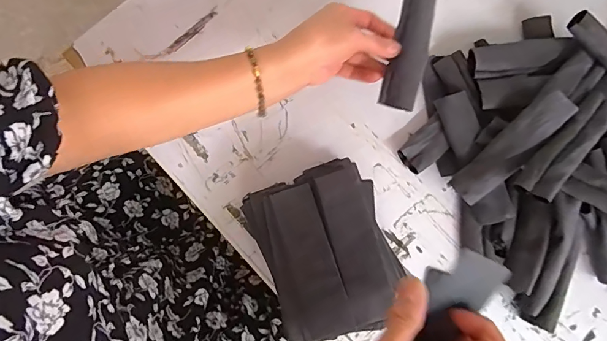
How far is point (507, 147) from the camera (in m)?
0.439
